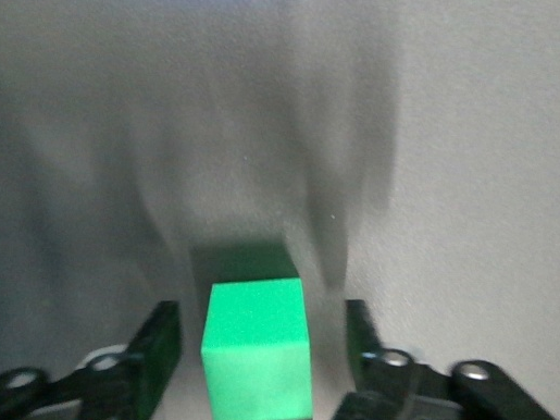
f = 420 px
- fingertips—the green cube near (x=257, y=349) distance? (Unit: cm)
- Approximately 4.0 centimetres.
